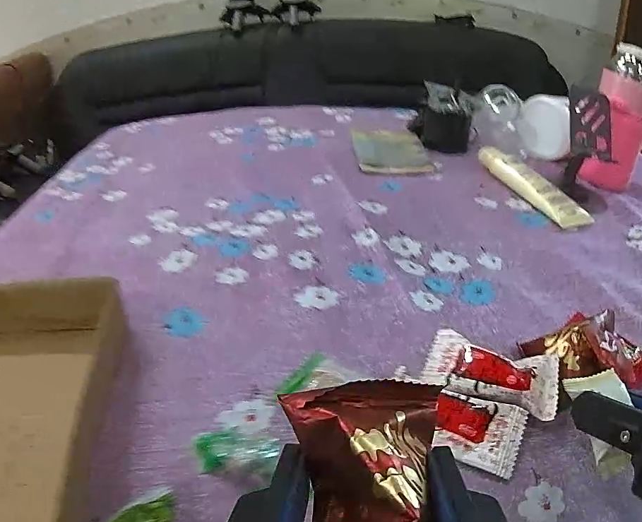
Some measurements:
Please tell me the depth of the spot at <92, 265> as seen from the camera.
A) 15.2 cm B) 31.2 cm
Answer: B)
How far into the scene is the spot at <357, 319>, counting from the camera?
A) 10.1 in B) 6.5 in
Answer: A)
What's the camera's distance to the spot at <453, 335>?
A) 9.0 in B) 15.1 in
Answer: A)
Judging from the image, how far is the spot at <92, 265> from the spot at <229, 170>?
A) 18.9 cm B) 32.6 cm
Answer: A)
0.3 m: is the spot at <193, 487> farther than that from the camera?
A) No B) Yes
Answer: A)
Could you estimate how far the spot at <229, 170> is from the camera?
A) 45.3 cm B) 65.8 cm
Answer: A)
